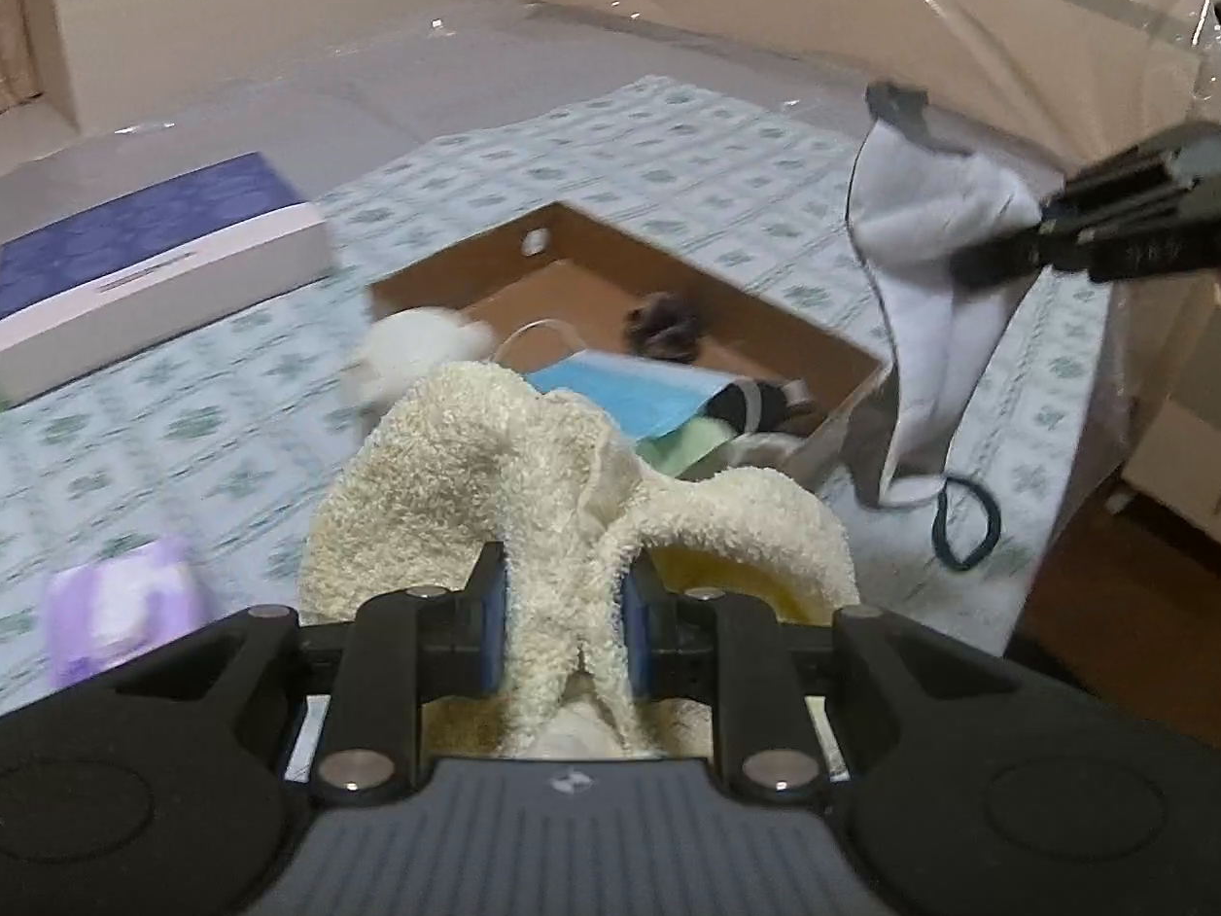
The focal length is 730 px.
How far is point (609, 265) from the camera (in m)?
0.651
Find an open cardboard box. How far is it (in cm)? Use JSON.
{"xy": [823, 345], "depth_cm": 51.6}
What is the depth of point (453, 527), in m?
0.146
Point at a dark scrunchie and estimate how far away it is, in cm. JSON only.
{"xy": [667, 330], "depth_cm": 56.7}
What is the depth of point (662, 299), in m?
0.572
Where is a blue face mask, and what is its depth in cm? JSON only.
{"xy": [637, 399], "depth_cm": 45.3}
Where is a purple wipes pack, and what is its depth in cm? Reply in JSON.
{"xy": [122, 604], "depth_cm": 30.2}
